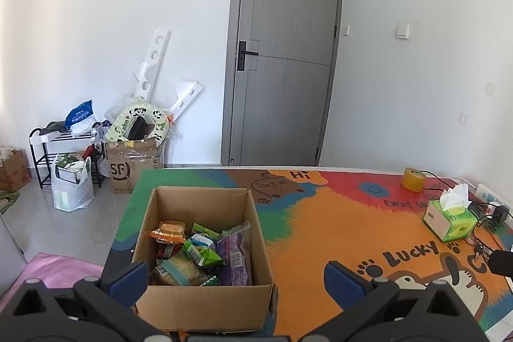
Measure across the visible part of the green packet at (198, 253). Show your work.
True span ≈ 5.1 cm
Endpoints: (183, 243), (215, 264)
Span in pixels = √((215 - 183)² + (264 - 243)²) = 38 px
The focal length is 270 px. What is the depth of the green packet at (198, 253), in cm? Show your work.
Depth = focal length · true span / span in pixels = 270 · 5.1 / 38 = 36.2 cm
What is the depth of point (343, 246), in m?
0.476
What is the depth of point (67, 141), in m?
1.824
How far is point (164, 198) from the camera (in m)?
0.422
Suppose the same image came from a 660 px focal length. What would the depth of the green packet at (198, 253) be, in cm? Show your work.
Depth = focal length · true span / span in pixels = 660 · 5.1 / 38 = 88.6 cm
